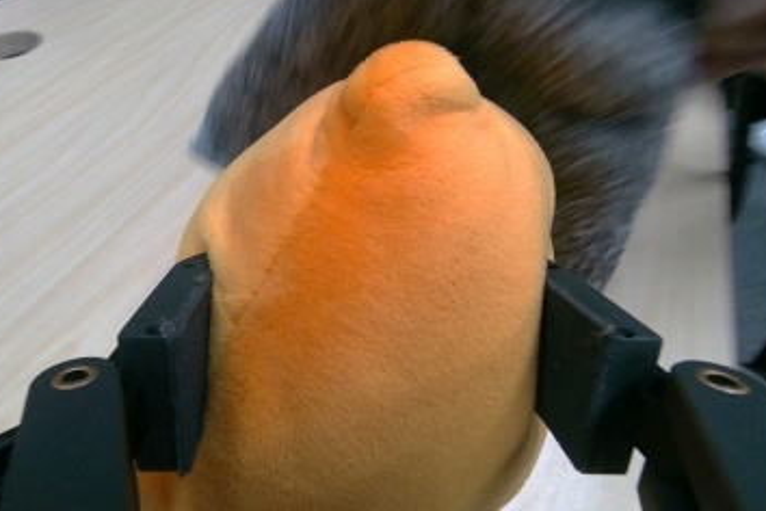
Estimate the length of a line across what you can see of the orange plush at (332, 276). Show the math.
Actual size ≈ 5.7 cm
Endpoints: (214, 272), (543, 285)
Size in the image = √((543 − 214)² + (285 − 272)²) = 329 px
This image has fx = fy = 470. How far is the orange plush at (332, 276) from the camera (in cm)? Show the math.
Depth = focal length × actual size ÷ size in the image = 470 × 5.7 ÷ 329 = 8.1 cm
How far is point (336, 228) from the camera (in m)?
0.077
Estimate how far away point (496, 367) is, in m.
0.076
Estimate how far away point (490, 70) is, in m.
0.140
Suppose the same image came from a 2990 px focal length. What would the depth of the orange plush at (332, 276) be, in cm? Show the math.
Depth = focal length × actual size ÷ size in the image = 2990 × 5.7 ÷ 329 = 51.8 cm
